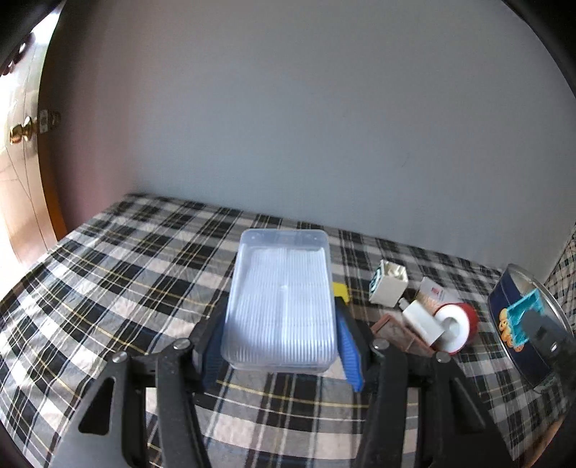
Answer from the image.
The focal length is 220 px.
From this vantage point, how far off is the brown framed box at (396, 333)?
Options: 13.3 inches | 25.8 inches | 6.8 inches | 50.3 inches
6.8 inches

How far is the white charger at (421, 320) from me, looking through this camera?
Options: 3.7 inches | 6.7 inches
6.7 inches

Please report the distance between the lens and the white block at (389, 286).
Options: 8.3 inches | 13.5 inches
8.3 inches

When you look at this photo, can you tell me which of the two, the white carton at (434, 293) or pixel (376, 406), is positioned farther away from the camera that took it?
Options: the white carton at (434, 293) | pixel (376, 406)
the white carton at (434, 293)

